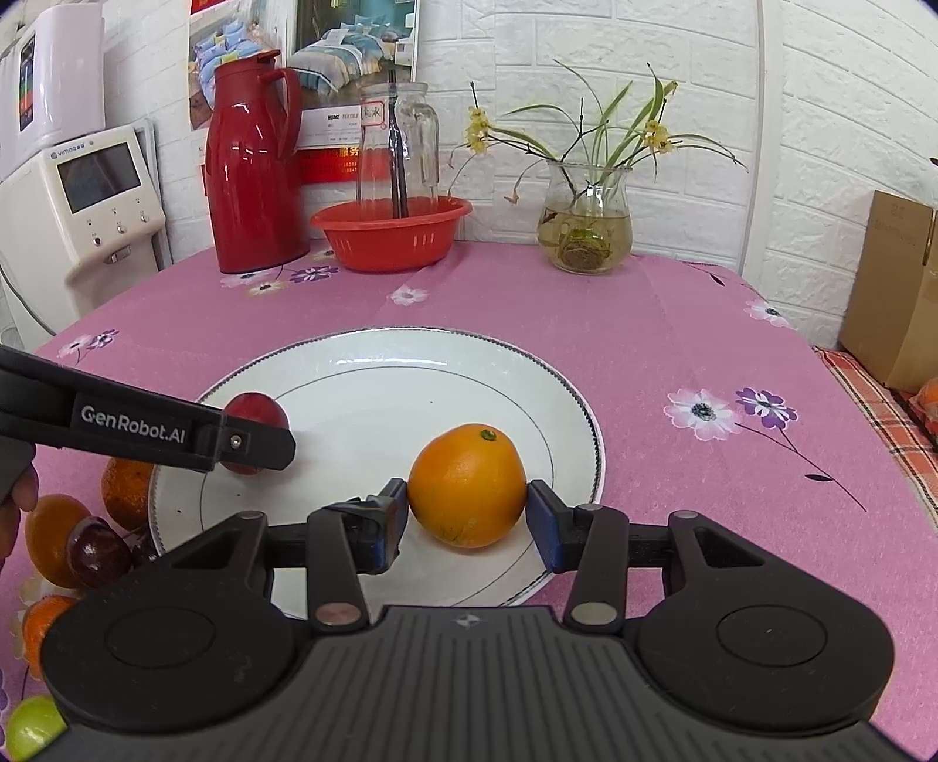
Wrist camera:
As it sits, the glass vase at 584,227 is 10.6 centimetres tall.
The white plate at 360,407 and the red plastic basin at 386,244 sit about 24.2 centimetres from each other.
